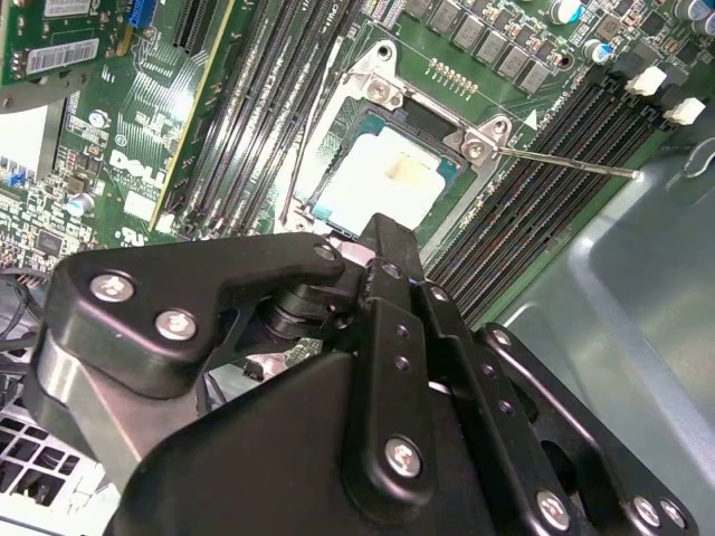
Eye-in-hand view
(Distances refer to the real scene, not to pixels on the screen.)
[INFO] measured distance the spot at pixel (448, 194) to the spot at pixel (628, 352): 0.095 m
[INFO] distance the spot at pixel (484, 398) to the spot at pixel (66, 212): 0.218 m
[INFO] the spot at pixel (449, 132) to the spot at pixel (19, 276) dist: 0.234 m
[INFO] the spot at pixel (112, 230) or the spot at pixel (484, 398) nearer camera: the spot at pixel (484, 398)
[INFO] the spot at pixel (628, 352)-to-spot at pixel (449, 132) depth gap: 0.026 m
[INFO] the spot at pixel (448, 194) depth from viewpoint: 0.200 m
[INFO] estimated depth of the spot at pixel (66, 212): 0.216 m
